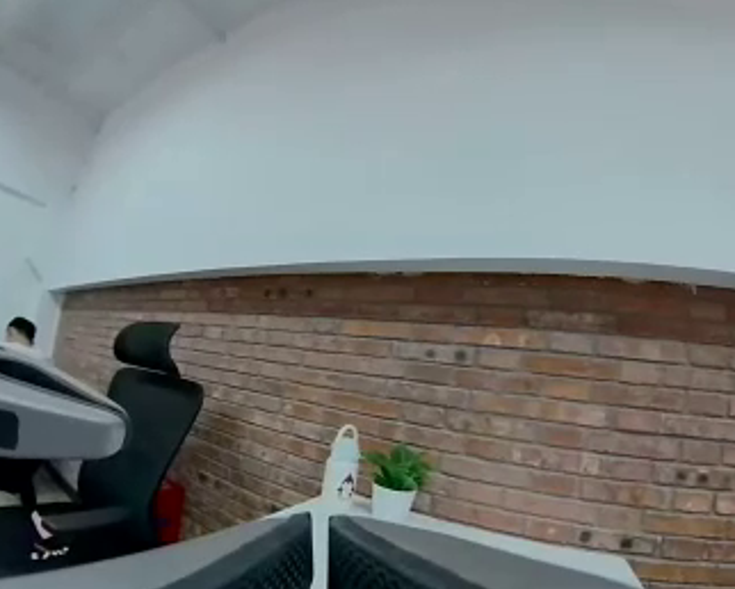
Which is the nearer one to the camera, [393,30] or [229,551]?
[229,551]

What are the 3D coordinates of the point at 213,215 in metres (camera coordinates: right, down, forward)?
(-0.635, -0.344, 1.344)

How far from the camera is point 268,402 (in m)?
1.138

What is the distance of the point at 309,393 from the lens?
1.089 m

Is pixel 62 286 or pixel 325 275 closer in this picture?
pixel 325 275

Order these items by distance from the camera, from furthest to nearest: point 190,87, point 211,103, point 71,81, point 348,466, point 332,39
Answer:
point 71,81, point 190,87, point 211,103, point 332,39, point 348,466

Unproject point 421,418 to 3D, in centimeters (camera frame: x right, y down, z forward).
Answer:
(15.8, 34.9, 93.4)

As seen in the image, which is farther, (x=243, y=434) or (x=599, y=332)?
(x=243, y=434)

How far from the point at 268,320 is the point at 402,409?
0.606 m

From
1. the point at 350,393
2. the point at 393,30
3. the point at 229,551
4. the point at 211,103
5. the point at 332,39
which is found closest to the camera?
the point at 229,551

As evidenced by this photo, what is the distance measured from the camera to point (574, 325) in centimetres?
86.7

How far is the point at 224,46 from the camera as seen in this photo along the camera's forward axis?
1.850 m

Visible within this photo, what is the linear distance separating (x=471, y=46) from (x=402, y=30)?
326 mm

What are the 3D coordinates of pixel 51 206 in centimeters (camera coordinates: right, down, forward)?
(-260.6, -84.1, 216.9)

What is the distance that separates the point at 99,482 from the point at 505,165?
164.6cm

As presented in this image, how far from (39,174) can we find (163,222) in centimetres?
195.1

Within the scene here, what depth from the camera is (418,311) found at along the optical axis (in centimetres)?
104.1

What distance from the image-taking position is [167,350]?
1.012m

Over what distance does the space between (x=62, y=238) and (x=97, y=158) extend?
0.727m

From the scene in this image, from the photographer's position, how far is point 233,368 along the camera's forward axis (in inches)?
48.88

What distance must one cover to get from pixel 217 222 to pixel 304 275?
1.464 ft

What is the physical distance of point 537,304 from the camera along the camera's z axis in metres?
0.920

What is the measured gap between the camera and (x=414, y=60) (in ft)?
3.861
